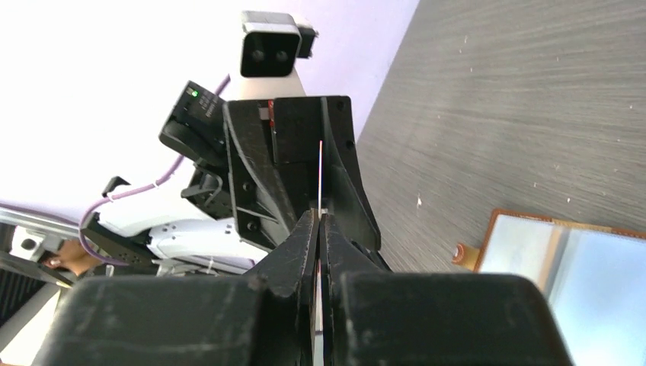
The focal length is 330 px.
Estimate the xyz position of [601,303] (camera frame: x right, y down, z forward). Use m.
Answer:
(0.177, 0.076, 0.209)

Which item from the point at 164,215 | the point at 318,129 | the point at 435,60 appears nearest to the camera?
the point at 318,129

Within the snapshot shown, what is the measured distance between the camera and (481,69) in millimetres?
419

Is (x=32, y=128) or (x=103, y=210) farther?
(x=32, y=128)

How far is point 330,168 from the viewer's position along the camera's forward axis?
0.811 ft

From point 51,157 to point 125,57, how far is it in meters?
0.27

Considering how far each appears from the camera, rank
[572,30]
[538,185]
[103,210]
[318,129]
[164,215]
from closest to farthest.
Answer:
[318,129], [538,185], [572,30], [164,215], [103,210]

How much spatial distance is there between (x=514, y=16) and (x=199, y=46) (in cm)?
56.9

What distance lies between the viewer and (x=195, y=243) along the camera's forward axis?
49.1 centimetres

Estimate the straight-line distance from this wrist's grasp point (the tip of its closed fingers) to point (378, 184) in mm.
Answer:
436

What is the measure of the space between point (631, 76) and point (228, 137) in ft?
1.00

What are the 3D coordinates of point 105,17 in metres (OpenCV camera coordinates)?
(-0.425, -0.322, 0.630)

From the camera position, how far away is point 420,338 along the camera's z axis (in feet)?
0.10

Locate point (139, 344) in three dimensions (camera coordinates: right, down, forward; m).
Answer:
(-0.017, 0.015, 0.030)

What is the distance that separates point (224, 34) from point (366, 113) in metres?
0.34

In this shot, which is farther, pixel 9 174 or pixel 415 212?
pixel 9 174

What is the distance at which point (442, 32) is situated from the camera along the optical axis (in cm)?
54.5

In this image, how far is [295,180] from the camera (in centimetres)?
25.3

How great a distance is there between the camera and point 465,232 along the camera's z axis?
349 millimetres

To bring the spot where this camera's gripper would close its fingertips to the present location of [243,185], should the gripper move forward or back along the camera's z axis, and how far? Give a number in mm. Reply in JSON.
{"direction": "forward", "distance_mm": 86}

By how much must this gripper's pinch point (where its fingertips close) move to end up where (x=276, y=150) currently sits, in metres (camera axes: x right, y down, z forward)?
(-0.033, -0.042, 0.093)

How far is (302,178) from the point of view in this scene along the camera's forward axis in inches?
10.07

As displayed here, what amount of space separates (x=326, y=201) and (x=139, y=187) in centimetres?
30.3

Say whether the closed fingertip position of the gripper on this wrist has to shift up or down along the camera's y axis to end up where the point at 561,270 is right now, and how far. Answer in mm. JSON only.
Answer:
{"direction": "down", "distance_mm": 46}

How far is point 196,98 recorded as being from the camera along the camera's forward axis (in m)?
0.29

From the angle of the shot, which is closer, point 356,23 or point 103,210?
point 103,210

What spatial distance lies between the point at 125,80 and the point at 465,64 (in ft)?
2.11
